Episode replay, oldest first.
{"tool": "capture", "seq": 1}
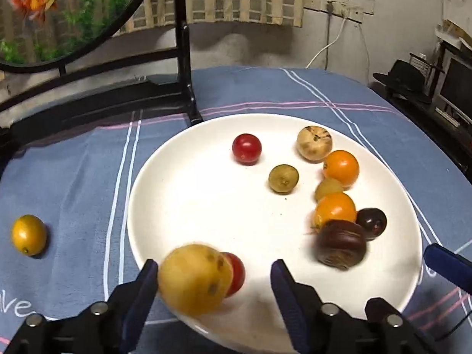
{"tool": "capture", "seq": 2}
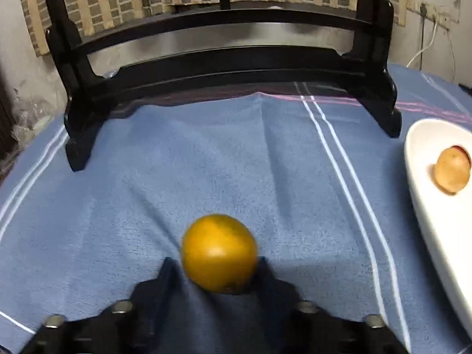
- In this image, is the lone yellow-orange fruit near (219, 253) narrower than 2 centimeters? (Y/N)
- N
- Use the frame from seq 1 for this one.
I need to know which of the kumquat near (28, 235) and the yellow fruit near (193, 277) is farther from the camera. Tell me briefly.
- Probably the kumquat.
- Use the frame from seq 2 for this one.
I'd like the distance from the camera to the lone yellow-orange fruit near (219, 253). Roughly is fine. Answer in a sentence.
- Its depth is about 10 centimeters.
